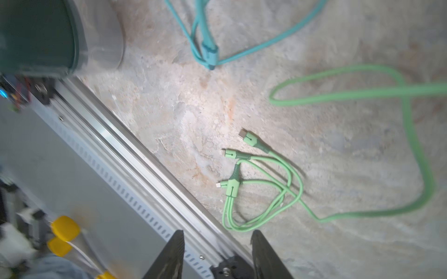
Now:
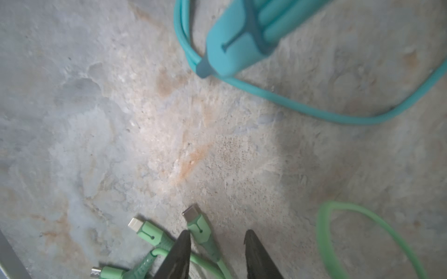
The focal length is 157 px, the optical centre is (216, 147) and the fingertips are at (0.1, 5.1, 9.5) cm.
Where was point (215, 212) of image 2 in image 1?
[255, 127]
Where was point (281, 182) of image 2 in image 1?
[280, 88]
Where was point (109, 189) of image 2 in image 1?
[205, 142]
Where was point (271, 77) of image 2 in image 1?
[243, 43]
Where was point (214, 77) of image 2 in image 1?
[217, 65]
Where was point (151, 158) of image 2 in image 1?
[214, 118]
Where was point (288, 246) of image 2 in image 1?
[310, 123]
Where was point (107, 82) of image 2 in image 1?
[185, 98]
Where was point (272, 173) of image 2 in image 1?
[272, 88]
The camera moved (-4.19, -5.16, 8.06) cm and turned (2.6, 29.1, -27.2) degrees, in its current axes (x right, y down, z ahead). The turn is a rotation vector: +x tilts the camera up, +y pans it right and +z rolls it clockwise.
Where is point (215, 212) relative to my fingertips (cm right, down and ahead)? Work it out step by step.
Same point in image 1: (255, 127)
Lens distortion: small, but non-square pixels can throw off triangulation
Depth ≈ 10.1 cm
Right of the camera ≈ 0.0 cm
Down from the camera ≈ 3.9 cm
From the fingertips = (right, down, depth) - fingertips = (0.0, 3.9, 10.1) - (0.1, 5.1, 9.5) = (-0.1, -1.2, 0.6) cm
Is that point where the fingertips would close? maybe
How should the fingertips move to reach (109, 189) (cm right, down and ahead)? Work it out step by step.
Same point in image 1: (205, 142)
Lens distortion: small
Without the rotation = (205, 142) rotated by (-2.6, -29.1, 27.2) degrees = (120, 122)
Shift in y = 122 - 189 = -67 px
Pixels from centre = 122 - 147 = -25 px
Depth = (focal length * move down - pixels from centre * move ahead) / shift = (157 * (-5.16) - (-25) * 8.06) / (-67) = (-810.12 - (-201.5)) / (-67) = -608.62 / (-67) = 9.1 cm
Right of the camera ≈ -6.2 cm
Down from the camera ≈ 2.2 cm
From the fingertips = (right, down, depth) - fingertips = (-6.2, 2.2, 9.1) - (0.1, 5.1, 9.5) = (-6.3, -2.9, -0.4) cm
Is that point where the fingertips would close? no
